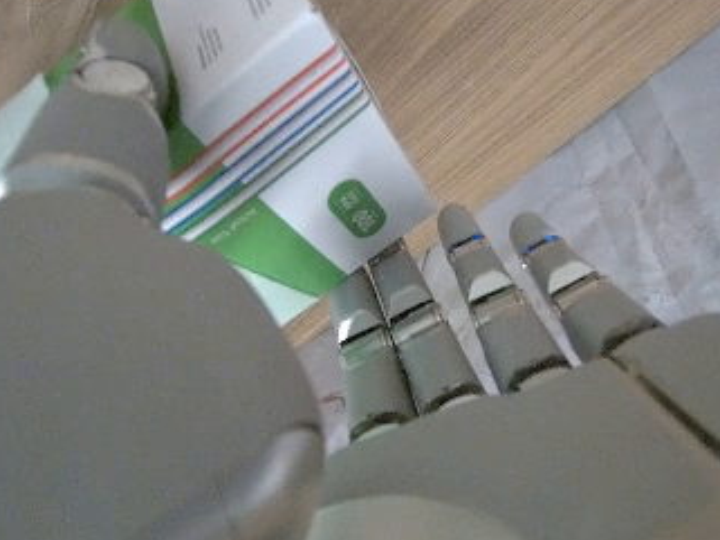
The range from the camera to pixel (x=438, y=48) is 324 millimeters.
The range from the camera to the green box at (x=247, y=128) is 111 millimeters.
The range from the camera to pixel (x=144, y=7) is 126 millimeters.
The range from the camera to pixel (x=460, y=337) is 457 millimeters.
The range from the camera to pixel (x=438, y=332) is 131 millimeters.
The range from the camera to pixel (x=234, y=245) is 131 millimeters.
